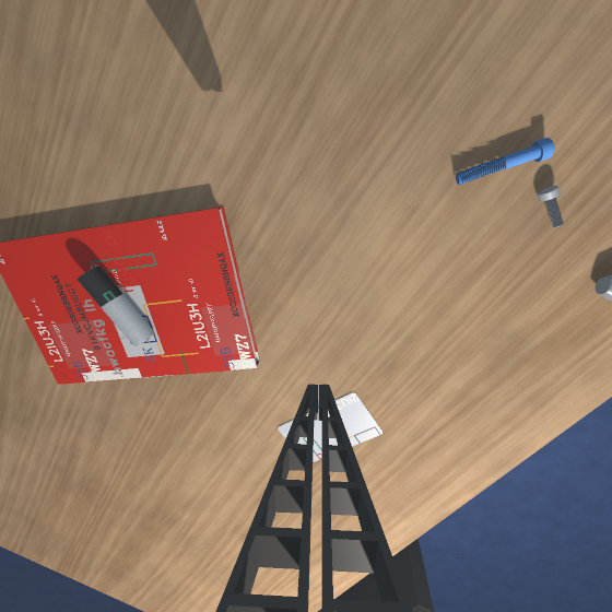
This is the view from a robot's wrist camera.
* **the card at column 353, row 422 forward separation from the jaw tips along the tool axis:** 103 mm
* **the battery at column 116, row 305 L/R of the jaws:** left
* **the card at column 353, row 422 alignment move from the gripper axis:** right: 33 mm, then down: 112 mm
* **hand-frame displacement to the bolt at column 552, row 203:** right: 148 mm, then up: 82 mm, then forward: 90 mm
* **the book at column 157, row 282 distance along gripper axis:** 100 mm
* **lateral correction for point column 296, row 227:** left
